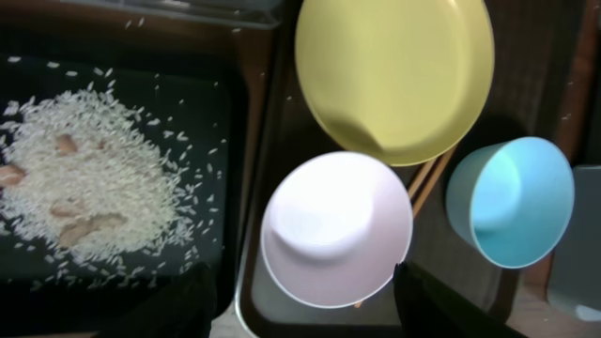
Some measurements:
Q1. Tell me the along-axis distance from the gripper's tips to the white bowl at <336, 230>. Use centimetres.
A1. About 15.1cm.

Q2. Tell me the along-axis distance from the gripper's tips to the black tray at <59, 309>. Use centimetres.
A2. About 8.0cm.

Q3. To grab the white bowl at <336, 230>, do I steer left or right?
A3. Right.

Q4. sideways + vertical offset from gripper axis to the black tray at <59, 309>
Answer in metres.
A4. 0.175m to the left, 0.114m down.

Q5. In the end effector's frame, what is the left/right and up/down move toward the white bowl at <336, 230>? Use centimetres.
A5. 3.1cm to the right, 9.7cm down.

